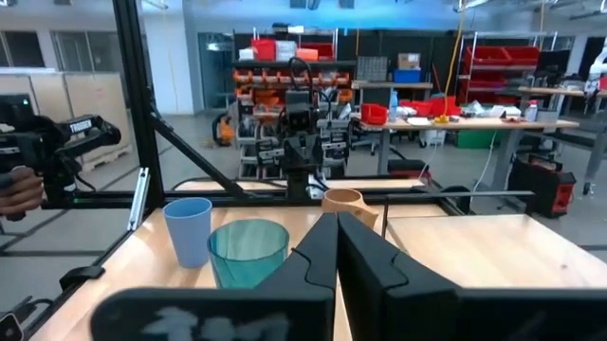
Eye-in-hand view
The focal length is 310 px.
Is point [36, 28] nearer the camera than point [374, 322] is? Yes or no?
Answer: no
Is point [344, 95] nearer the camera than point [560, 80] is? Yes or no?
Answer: yes
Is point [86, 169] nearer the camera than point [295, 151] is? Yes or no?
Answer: no
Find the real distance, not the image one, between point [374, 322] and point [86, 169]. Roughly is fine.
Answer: approx. 15 ft
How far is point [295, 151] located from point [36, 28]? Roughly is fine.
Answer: approx. 19 ft
